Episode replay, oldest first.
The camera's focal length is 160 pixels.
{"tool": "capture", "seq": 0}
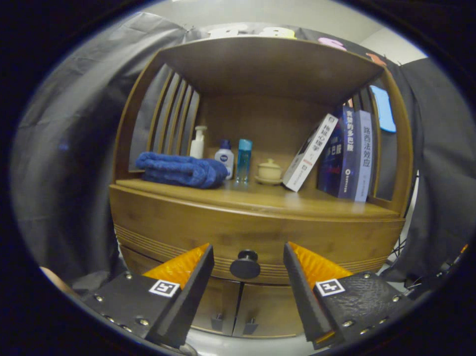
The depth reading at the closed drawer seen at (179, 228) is 21.3 cm.
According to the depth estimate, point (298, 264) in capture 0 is 9.7 cm from the camera.
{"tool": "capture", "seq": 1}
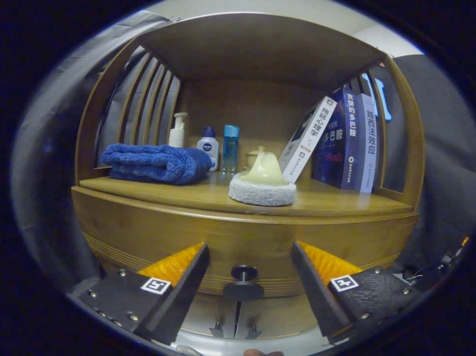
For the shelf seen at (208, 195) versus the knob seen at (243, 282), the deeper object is the shelf.
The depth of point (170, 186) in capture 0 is 28.7 cm.
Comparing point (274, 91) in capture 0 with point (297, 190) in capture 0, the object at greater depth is point (274, 91) in capture 0.
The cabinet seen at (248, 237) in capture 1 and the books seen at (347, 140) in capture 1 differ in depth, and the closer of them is the cabinet.
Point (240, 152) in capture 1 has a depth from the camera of 49.9 cm.
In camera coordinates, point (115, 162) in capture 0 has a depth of 24.6 cm.
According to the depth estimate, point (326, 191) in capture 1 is 24.7 cm from the camera.
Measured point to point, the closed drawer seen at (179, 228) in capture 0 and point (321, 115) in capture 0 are 61.2 cm apart.
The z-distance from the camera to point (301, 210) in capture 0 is 20.3 cm.
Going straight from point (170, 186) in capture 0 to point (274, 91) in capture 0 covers 48.7 cm.
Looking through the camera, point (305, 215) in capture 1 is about 14.7 cm away.
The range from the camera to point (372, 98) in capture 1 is 23.2 cm.
